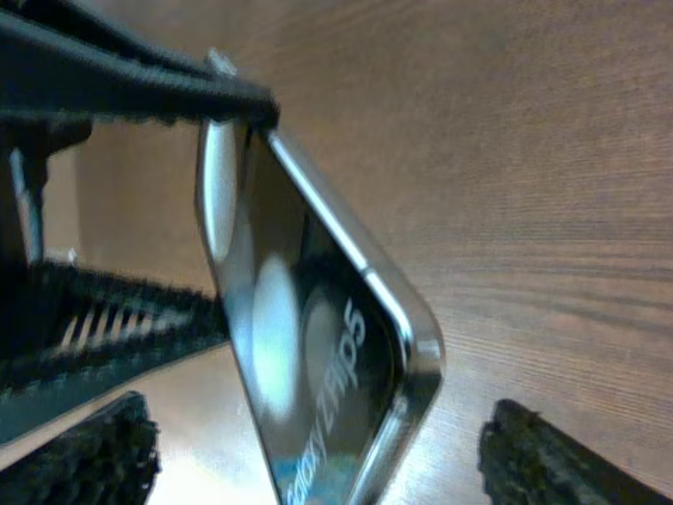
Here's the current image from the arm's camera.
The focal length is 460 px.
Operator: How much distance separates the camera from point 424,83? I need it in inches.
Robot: 10.3 in
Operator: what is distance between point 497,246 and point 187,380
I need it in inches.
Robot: 15.4 in
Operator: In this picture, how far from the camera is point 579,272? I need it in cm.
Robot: 21.1 cm
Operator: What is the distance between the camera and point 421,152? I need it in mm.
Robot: 267 mm
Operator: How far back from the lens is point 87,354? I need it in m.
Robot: 0.132 m
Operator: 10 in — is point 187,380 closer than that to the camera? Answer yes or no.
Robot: no
